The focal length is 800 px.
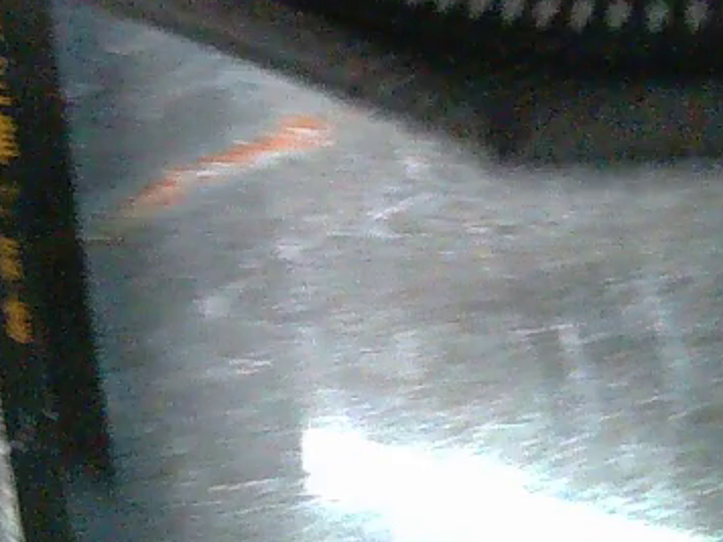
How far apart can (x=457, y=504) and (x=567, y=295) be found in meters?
0.041

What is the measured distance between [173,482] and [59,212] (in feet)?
0.214

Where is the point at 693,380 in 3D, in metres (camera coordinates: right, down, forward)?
(0.047, 0.016, 0.119)

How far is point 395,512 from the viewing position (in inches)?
5.62

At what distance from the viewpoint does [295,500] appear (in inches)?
5.99

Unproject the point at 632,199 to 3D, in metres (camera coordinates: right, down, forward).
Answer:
(0.039, -0.010, 0.120)

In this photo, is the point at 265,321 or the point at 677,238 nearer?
the point at 677,238

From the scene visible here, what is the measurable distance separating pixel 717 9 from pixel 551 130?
0.086 ft

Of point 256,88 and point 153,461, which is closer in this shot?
point 256,88

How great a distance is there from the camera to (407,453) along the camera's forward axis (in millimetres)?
140

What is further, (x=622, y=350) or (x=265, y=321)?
(x=265, y=321)

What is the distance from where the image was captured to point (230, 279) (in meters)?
0.153

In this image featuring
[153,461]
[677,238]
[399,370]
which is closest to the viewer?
[677,238]

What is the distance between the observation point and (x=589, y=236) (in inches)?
4.83

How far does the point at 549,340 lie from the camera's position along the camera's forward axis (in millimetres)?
127

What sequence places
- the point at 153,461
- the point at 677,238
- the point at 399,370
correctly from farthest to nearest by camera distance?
1. the point at 153,461
2. the point at 399,370
3. the point at 677,238

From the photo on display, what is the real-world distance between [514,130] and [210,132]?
2.31 inches

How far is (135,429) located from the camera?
169mm

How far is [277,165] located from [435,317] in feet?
0.132

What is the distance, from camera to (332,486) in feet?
0.485

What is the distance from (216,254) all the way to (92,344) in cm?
4.2

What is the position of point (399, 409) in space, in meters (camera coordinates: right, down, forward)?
(0.006, 0.024, 0.140)

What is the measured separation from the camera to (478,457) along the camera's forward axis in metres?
0.134
